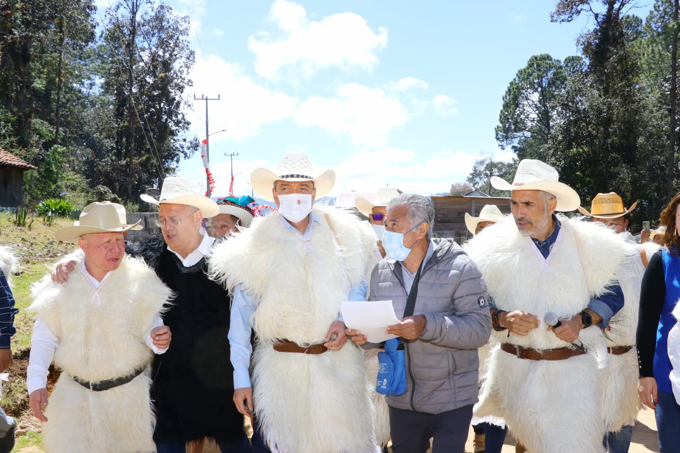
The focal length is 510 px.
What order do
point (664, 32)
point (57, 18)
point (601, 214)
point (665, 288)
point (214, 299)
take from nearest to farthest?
point (665, 288)
point (214, 299)
point (601, 214)
point (664, 32)
point (57, 18)

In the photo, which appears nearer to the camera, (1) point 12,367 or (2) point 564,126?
(1) point 12,367

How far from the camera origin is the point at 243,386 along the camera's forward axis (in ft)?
10.4

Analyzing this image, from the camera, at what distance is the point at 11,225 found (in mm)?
16854

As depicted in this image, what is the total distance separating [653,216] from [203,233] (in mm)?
23335

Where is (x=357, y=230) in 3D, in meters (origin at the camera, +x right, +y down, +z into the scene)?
(0.12, 0.03, 3.66)

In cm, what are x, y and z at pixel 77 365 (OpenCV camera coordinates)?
(-171, 90, 330)

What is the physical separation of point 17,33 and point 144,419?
31.6 m

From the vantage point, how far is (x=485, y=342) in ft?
9.77

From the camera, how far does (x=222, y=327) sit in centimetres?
355

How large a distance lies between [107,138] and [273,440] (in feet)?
132

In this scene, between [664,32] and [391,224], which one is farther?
[664,32]

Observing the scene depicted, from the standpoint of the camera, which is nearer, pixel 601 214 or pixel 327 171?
pixel 327 171

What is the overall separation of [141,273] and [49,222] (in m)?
18.9

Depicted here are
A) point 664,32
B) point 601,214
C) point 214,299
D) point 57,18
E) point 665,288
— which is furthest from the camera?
point 57,18

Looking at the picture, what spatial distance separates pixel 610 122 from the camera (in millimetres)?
22554

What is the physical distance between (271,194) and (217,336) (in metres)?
1.14

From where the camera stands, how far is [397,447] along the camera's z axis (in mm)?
3107

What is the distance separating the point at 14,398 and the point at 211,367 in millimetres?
3339

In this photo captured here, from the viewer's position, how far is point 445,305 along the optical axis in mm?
2982

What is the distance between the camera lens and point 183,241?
142 inches

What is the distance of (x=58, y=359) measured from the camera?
10.9ft

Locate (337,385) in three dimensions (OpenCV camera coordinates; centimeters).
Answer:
(-1, 101, 325)
